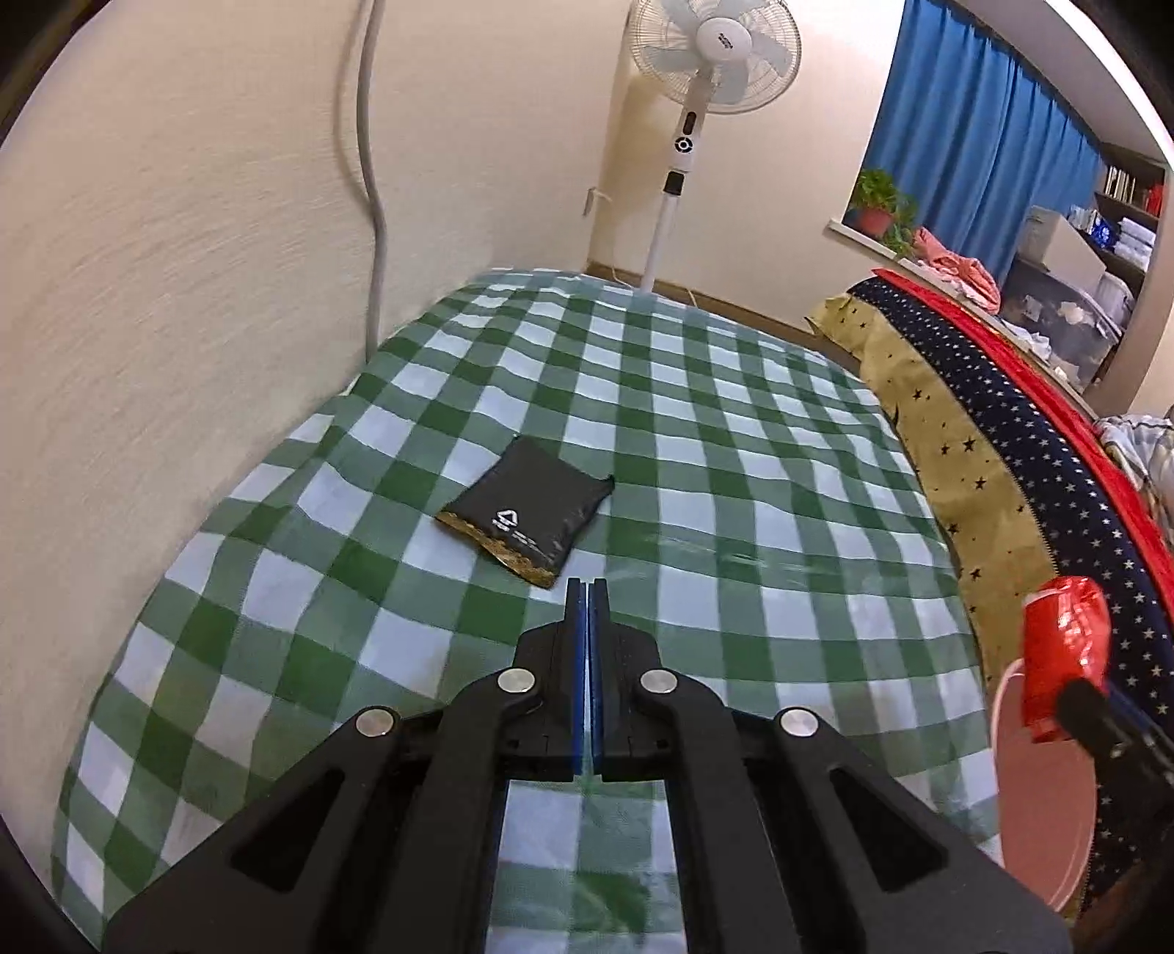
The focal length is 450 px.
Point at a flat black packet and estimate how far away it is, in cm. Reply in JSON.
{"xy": [525, 509], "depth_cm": 22.1}
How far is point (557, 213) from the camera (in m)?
0.751
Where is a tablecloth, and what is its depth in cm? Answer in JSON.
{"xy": [660, 410], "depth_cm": 32.9}
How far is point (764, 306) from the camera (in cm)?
138.0
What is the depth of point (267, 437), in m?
0.213
